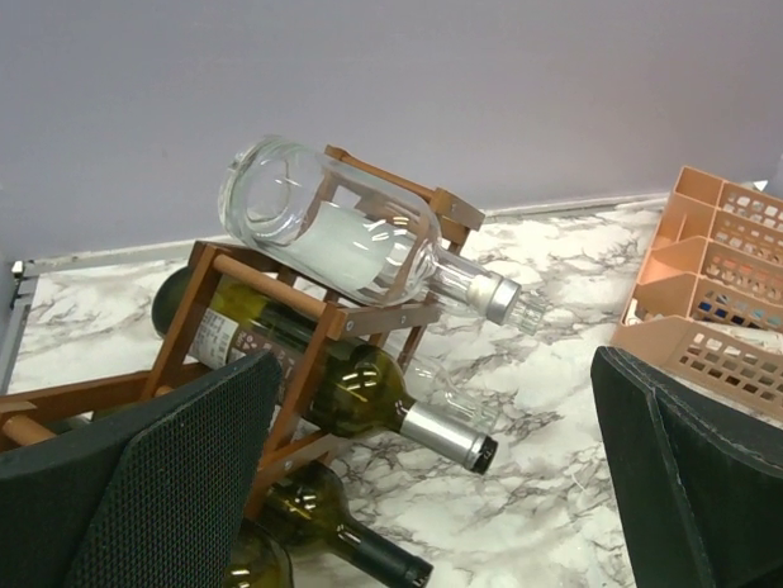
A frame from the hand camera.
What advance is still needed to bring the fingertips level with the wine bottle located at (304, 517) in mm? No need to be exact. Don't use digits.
forty-nine millimetres
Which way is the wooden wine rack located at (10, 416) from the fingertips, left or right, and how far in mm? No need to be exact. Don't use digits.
left two hundred thirty-five millimetres
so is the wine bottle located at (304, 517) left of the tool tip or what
yes
